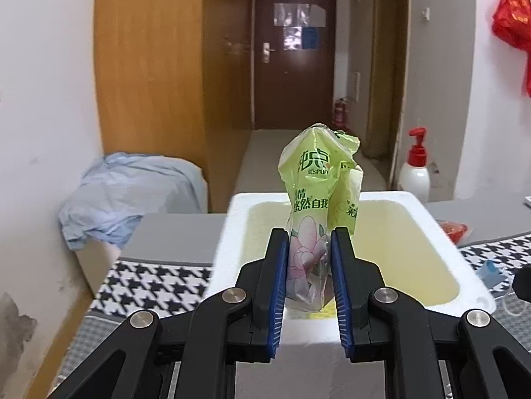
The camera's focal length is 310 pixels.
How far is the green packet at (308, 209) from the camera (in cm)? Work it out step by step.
Physical size ≈ 7.7 cm
Edges: (292, 306), (323, 124)
Apparent size = √((323 - 292)² + (306 - 124)²) = 185 px
Depth = focal length × physical size / apparent size = 310 × 7.7 / 185 = 12.9 cm
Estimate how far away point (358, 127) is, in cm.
340.5
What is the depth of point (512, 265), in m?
0.399
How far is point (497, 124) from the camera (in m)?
1.386
